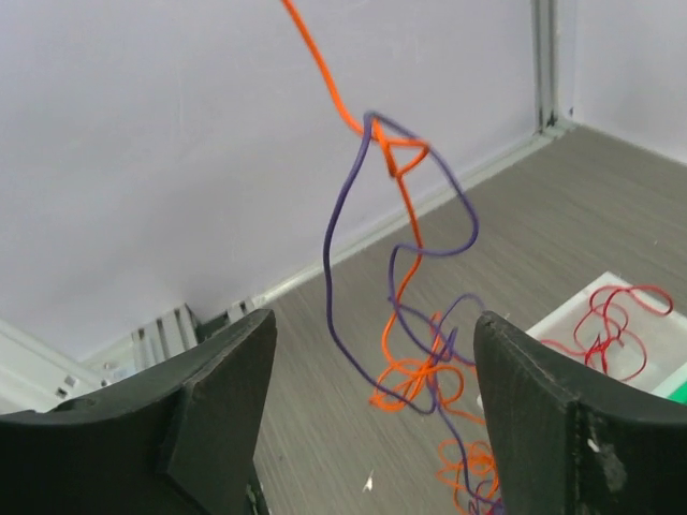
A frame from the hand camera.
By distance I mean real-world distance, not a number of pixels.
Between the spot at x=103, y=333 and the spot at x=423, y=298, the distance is 0.48 m.
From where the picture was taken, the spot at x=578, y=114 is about 0.79 m away.
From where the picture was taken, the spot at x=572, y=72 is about 0.76 m away.
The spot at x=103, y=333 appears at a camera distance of 0.72 m.
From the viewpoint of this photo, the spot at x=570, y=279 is 0.55 m away.
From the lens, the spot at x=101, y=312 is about 0.70 m away.
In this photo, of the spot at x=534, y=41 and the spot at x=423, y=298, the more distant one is the spot at x=534, y=41.
